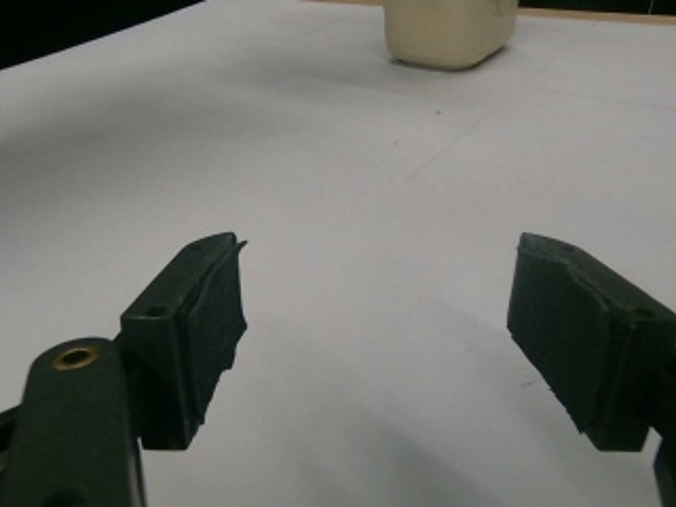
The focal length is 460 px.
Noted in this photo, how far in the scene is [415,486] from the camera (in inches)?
4.70

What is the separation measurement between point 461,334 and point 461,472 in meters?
0.046

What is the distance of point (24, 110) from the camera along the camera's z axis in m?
0.383

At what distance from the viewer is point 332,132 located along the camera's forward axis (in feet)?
0.924

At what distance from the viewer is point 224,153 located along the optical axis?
27.8cm

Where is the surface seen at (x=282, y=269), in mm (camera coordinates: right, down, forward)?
(-23, 7, 190)

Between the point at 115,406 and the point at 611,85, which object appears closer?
the point at 115,406

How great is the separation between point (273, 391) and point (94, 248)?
12.9 centimetres

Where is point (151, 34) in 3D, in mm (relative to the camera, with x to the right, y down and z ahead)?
(-214, -250, 523)

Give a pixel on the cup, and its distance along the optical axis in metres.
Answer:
(446, 32), 0.310 metres

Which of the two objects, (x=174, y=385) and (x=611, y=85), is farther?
(x=611, y=85)

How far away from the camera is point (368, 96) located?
316 millimetres

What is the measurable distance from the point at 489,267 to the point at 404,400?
0.067 metres

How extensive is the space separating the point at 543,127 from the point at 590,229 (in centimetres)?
9.2

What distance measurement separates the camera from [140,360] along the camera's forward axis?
0.069m

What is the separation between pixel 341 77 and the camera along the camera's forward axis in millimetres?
350

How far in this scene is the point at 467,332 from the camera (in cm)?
15.5

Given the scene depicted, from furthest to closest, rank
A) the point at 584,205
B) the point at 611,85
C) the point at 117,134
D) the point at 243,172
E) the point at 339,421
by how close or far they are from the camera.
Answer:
the point at 117,134
the point at 611,85
the point at 243,172
the point at 584,205
the point at 339,421
